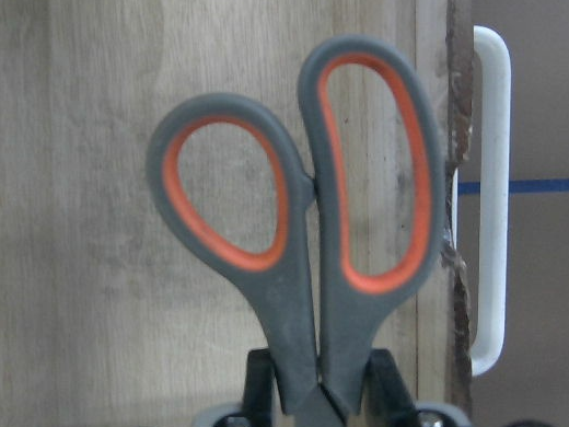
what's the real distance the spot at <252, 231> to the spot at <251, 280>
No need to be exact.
Around 12cm

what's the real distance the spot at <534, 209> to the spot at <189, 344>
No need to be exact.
Around 28cm

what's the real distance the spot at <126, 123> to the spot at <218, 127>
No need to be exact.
Around 4cm

